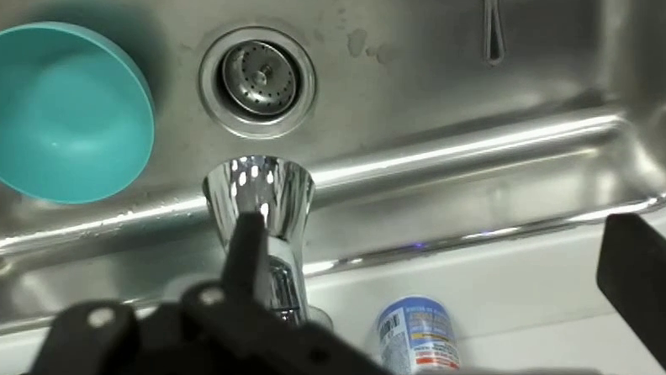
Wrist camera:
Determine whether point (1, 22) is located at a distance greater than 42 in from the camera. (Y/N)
N
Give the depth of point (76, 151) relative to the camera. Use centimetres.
60.0 cm
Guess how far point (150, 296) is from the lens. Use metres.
0.624 m
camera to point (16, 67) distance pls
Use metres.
0.552 m
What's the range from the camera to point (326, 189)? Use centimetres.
62.6 cm
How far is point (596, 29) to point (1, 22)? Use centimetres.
54.7 cm
